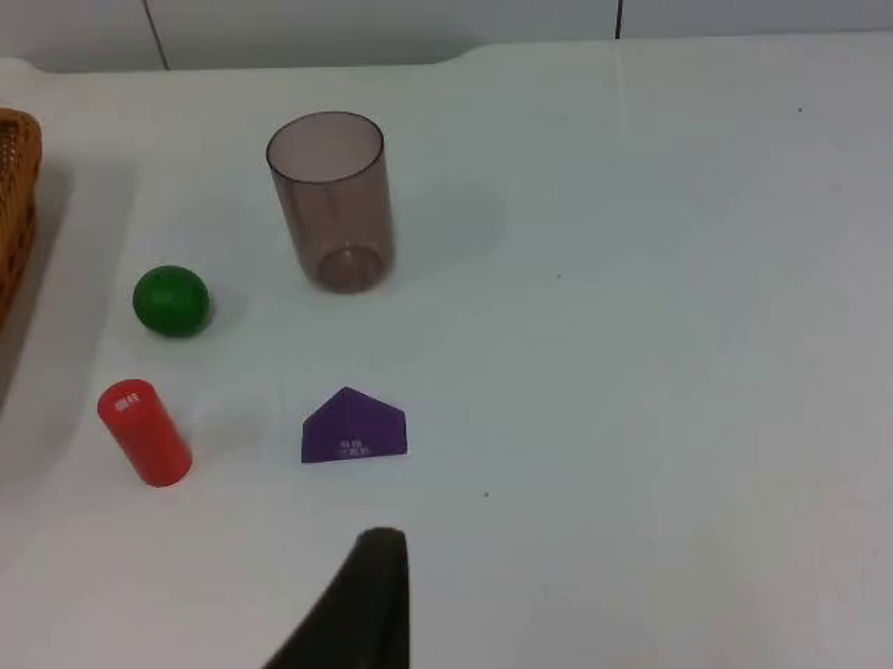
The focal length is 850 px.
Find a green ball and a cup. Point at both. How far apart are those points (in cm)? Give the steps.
Green ball: at (172, 303), depth ≈ 51.3 cm
Cup: at (327, 154), depth ≈ 53.3 cm
Gap in the image plane ≈ 13.1 cm
Depth gap = 53.3 - 51.3 = 2.0 cm
Distance = √(gap in the image plane² + depth gap²) = √(13.1² + 2.0²) = 13.3 cm
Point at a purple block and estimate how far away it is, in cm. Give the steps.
Location: (355, 425)
Opposite edges: (303, 427), (403, 418)
Apparent size = √((403 - 303)² + (427 - 418)²) = 100 px
Real size ≈ 5.7 cm
Depth = focal length × real size / apparent size = 850 × 5.7 / 100 = 48.5 cm
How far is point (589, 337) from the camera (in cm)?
51.9
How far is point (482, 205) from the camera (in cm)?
60.9
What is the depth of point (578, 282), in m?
0.55
